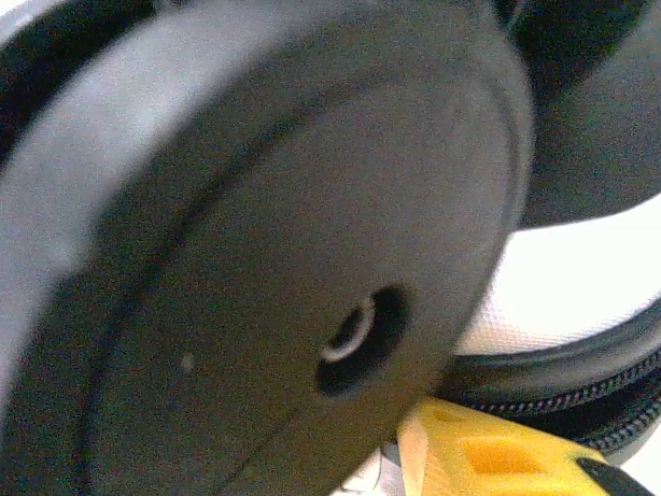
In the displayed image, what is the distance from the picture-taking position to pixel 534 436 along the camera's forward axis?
7.0 cm

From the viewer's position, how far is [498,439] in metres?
0.071

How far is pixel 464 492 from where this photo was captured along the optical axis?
58 mm

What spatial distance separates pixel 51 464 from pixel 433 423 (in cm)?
6.0

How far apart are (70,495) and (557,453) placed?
0.067m

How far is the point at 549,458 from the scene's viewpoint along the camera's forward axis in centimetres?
6.5

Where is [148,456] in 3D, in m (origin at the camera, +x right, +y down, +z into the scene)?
(-0.020, 0.023, 0.046)

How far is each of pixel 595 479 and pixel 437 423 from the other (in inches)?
0.98

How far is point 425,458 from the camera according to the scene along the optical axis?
0.245 feet

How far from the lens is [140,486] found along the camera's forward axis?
4.7 centimetres

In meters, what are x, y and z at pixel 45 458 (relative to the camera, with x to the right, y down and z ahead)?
(-0.027, 0.020, 0.039)

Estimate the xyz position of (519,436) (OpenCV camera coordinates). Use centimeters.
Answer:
(3.2, 3.2, 7.1)

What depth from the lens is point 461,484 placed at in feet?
0.195

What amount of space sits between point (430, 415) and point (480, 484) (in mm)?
22

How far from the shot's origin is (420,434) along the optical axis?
78mm

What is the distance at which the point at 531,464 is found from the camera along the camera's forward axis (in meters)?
0.067
